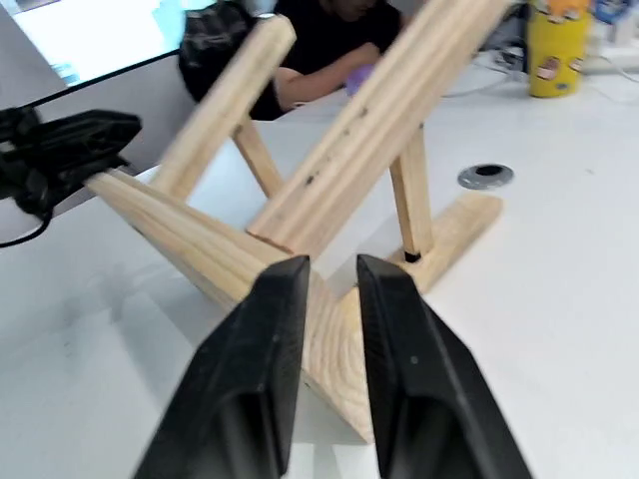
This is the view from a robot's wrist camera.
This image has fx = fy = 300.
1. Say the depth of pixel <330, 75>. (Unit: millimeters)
870 millimeters
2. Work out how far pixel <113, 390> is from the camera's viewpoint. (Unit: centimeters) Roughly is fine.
26 centimeters
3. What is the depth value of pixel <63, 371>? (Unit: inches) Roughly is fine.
11 inches
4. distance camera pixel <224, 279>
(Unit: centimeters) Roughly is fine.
12 centimeters
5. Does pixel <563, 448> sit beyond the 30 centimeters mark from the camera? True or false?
false
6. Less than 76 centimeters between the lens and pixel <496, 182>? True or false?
true
